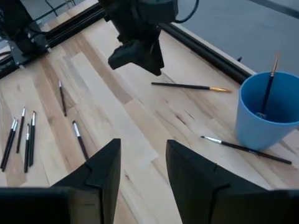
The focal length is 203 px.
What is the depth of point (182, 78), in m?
0.471
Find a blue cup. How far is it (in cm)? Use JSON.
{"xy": [275, 115], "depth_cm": 32.2}
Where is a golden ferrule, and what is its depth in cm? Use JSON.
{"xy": [214, 89], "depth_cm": 43.0}
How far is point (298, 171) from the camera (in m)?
0.314
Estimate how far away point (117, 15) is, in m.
0.330
